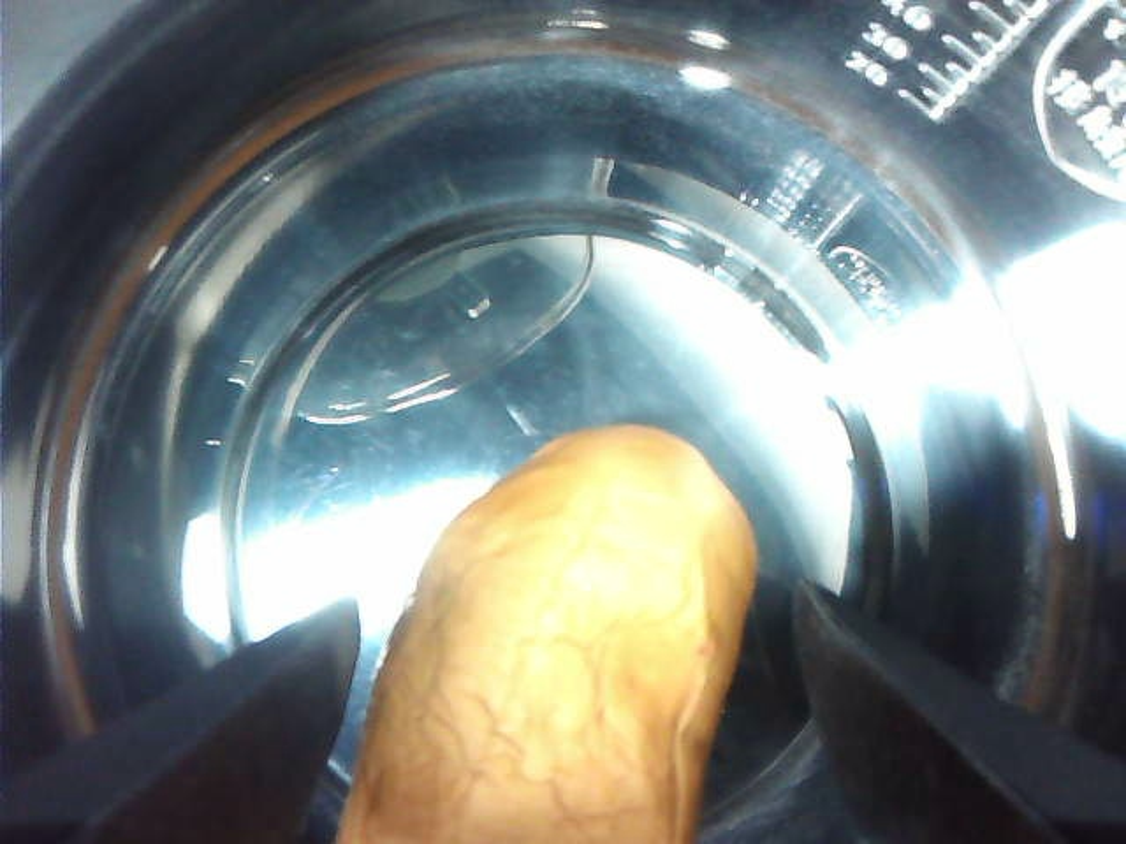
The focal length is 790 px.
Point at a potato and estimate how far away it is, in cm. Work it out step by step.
Position in the image: (553, 684)
Edge pixels: (407, 614), (725, 691)
Size in the image = √((725 − 407)² + (691 − 614)²) = 327 px
Actual size ≈ 4.2 cm
Depth = focal length × actual size ÷ size in the image = 790 × 4.2 ÷ 327 = 10.1 cm
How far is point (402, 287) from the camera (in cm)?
17.3
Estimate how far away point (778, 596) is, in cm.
16.3
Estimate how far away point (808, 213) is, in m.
0.148
